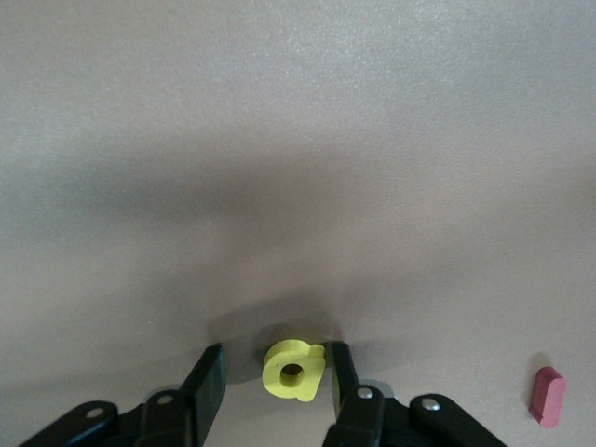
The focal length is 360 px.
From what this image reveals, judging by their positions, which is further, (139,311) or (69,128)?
(139,311)

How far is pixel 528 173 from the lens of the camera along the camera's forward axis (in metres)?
0.137

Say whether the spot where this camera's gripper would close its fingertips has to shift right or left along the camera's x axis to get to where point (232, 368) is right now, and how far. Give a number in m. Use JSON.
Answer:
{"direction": "left", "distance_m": 0.020}

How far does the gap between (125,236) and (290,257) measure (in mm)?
64

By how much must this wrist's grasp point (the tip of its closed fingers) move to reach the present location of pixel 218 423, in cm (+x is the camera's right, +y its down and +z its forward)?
(-2.8, 2.8, 0.2)

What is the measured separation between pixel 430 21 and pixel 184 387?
0.149 m

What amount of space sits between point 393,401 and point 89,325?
0.122 m

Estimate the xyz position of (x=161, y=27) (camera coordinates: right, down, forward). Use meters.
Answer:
(-0.045, -0.065, 0.117)

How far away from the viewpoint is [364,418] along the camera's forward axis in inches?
3.94

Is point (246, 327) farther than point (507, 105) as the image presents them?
Yes

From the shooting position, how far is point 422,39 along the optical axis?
12.1 centimetres

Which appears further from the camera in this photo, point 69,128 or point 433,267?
point 433,267

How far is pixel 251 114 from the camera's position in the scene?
0.414ft

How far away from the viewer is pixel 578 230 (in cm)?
14.5

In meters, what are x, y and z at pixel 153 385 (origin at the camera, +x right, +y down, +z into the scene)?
(-0.065, 0.069, 0.158)

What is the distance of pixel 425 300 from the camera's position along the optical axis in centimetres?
15.1

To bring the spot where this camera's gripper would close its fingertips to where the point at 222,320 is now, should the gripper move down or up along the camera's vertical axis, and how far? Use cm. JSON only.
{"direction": "up", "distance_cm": 2.3}

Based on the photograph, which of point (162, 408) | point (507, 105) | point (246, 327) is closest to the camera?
point (162, 408)

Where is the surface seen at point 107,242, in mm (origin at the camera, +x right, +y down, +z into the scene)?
(-74, 6, 137)

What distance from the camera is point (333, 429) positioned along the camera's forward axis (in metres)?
0.091

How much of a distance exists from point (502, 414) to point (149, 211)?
18.5 cm

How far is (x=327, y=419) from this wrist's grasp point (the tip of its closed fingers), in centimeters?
3.6

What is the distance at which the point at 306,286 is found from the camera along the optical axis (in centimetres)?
14.7

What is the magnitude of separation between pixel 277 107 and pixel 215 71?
0.079 ft

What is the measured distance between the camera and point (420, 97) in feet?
0.417

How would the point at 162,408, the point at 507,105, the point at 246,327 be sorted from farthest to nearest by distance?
1. the point at 246,327
2. the point at 507,105
3. the point at 162,408

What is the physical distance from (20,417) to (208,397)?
0.096 meters
